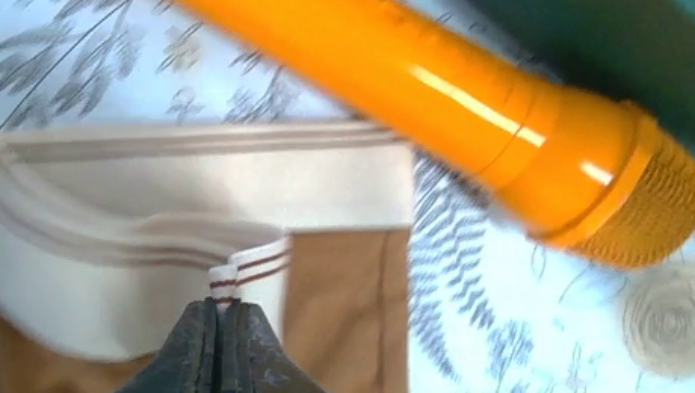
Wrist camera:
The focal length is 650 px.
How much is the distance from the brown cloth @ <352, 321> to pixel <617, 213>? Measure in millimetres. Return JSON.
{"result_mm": 87}
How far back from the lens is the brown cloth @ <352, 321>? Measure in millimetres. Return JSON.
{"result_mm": 224}
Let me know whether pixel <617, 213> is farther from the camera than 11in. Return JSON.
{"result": false}
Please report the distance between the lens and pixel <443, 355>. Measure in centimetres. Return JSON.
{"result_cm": 23.6}
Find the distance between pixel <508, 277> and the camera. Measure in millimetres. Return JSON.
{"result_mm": 240}
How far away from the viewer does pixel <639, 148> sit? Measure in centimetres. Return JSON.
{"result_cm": 19.5}
